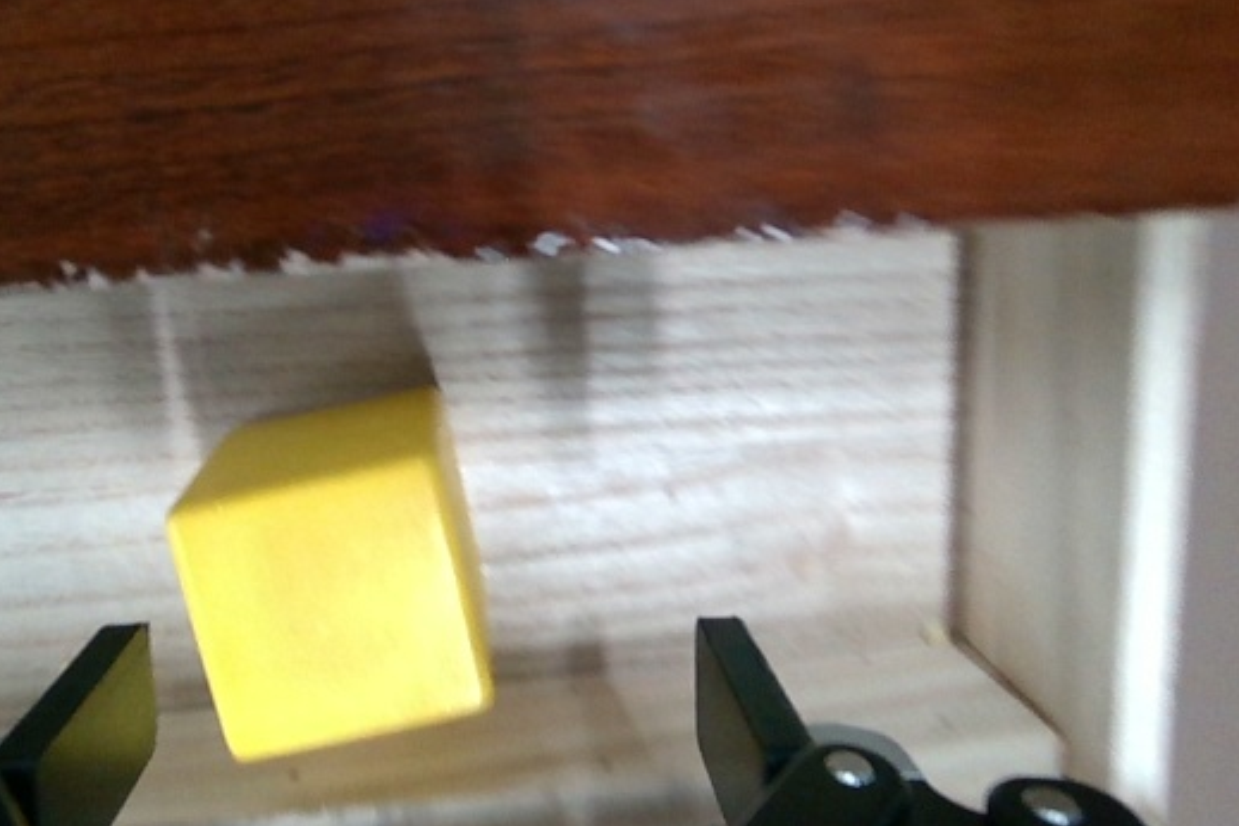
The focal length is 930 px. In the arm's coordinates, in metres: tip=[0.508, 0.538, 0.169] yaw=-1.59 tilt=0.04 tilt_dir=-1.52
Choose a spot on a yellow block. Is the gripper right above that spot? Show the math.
Yellow block: at (335, 571)
Where the gripper would land: (424, 636)
Offset right in the image ≈ -0.015 m
Offset up in the image ≈ 0.013 m
Image right, in the arm's axes = (cos(yaw), sin(yaw)) = (cos(-1.59), sin(-1.59)) = (-0.019, -1.000)
Image up, in the arm's axes = (-sin(yaw), cos(yaw)) = (1.000, -0.019)
Move = offset right × image right + offset up × image up = -0.015 × (-0.019, -1.000) + 0.013 × (1.000, -0.019) = (0.013, 0.015) m
Target = tip + move = (0.508, 0.538) + (0.013, 0.015) = (0.521, 0.553) m
Distance to move = √(0.013² + 0.015²) = 0.01985 m
Lined up (within 0.02 m)? 0.01985 < 0.02, so yes
